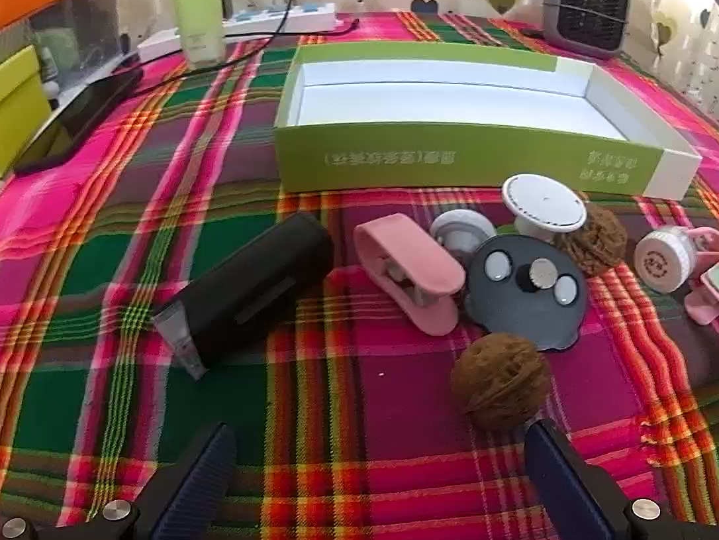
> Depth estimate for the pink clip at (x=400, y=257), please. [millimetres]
Estimated at 133 mm.
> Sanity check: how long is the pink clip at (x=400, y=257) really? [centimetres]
Roughly 4.6 cm.
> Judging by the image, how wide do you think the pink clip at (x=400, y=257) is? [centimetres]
2.5 cm or so.
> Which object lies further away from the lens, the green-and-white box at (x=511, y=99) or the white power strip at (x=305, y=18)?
The white power strip lies farther out.
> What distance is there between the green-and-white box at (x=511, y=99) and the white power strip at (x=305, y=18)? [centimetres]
About 28.6 cm, straight-line.
